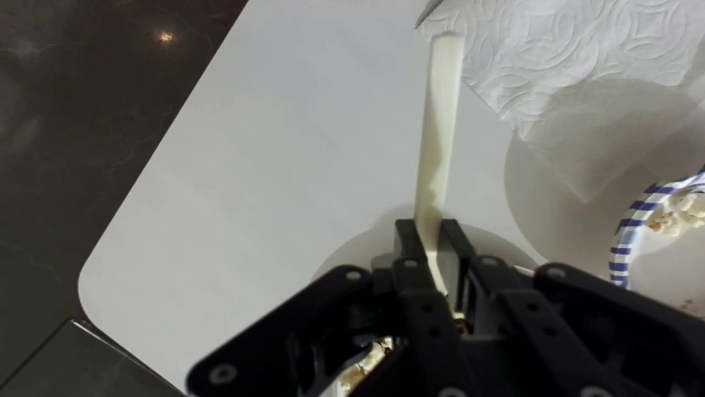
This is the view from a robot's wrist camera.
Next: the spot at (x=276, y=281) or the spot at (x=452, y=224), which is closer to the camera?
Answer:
The spot at (x=452, y=224)
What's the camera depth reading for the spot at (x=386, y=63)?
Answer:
30.9 cm
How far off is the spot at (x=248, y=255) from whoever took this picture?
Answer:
34.4 cm
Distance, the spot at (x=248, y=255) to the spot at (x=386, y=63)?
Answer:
19.3 cm
